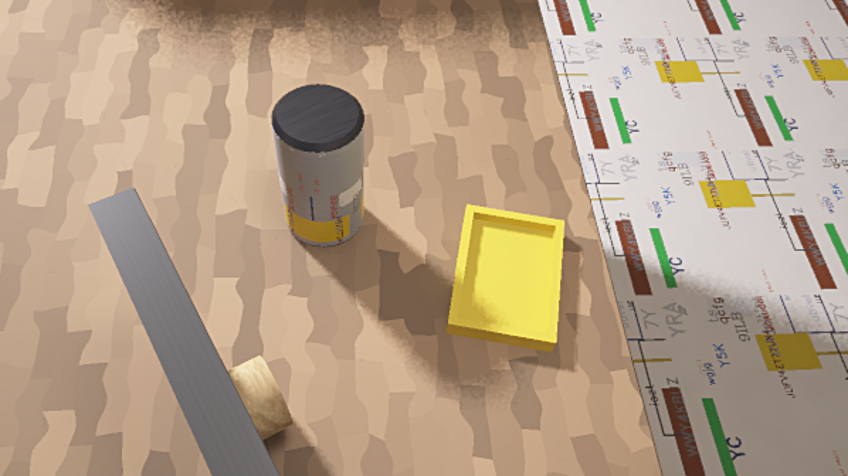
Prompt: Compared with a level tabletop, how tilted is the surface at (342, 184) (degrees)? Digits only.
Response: 90

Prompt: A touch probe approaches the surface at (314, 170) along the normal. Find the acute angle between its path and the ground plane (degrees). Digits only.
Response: 0

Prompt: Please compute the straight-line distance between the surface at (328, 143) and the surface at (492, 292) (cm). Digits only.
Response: 17.9

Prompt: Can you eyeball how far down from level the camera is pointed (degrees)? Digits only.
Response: 54

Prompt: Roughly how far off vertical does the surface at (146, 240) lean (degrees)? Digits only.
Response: 90

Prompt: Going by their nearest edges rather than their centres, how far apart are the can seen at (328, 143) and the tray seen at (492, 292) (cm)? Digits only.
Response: 8.4

